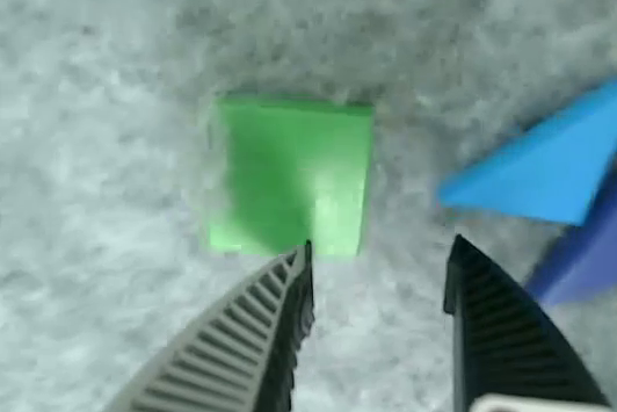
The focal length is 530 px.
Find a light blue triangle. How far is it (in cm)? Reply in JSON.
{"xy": [544, 167], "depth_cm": 10.9}
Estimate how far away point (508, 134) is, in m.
0.112
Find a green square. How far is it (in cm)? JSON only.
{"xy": [291, 176], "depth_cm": 11.2}
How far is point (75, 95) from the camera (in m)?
0.105
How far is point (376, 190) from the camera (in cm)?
11.7
